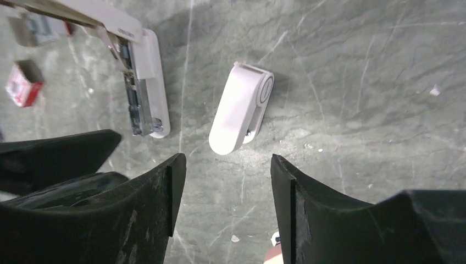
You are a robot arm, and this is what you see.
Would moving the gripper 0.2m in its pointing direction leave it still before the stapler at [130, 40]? no
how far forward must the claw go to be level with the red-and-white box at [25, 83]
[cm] 17.5cm ahead.
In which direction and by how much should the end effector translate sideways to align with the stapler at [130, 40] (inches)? Around 3.3in left.
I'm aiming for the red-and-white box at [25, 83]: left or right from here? It's left for the red-and-white box at [25, 83].
